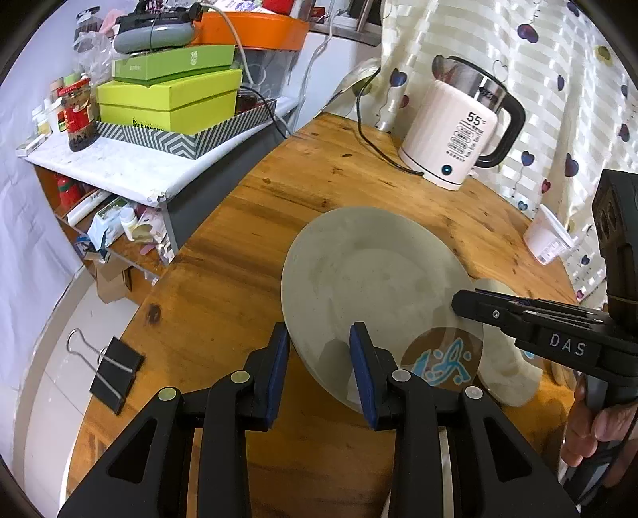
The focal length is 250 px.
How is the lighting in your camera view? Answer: bright and clear
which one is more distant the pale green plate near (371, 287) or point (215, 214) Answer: point (215, 214)
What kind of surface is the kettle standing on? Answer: a wooden tabletop
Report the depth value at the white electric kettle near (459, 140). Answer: roughly 31.5 cm
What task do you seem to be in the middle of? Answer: handling plates
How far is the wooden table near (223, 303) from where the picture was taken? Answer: roughly 17.1 cm
